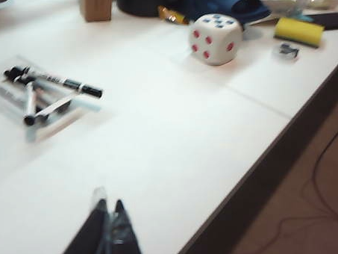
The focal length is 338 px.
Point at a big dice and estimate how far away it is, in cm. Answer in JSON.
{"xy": [215, 39], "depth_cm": 67.0}
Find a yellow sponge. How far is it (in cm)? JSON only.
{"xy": [299, 31], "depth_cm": 80.2}
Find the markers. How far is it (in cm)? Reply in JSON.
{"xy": [52, 79], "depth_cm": 55.6}
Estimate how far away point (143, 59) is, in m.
0.711
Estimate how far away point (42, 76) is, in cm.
56.2
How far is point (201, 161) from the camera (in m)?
0.487
